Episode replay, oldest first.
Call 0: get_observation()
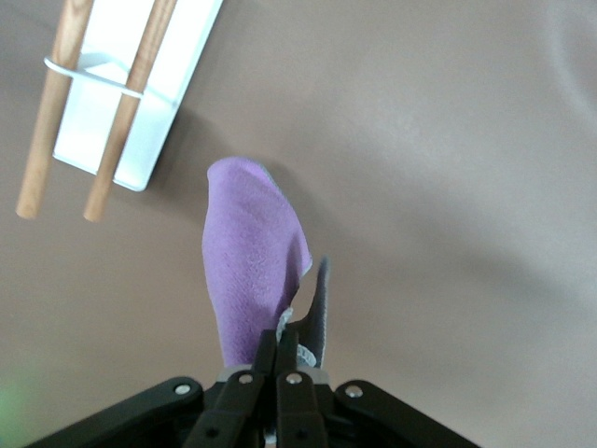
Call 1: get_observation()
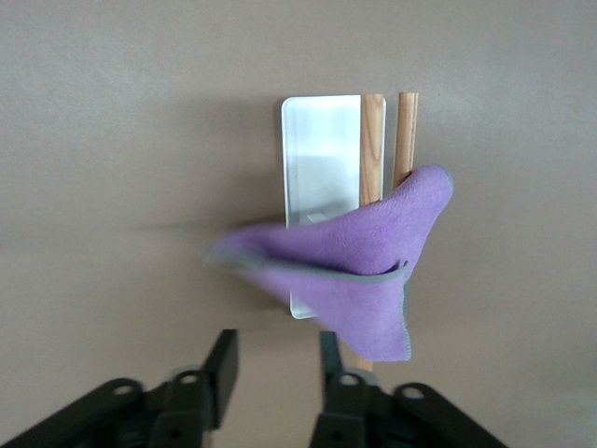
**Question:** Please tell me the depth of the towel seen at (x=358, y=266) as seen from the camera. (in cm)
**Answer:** 26.1

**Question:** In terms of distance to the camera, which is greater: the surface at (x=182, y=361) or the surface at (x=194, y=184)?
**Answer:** surface at (x=182, y=361)

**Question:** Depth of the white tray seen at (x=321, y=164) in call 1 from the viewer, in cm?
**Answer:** 36.9

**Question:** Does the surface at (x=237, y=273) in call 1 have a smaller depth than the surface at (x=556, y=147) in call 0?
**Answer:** Yes.

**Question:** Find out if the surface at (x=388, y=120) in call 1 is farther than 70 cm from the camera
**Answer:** No.

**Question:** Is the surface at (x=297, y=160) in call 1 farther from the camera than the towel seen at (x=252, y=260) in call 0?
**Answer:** Yes.

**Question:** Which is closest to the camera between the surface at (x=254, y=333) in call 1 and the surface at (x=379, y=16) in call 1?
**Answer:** surface at (x=379, y=16) in call 1

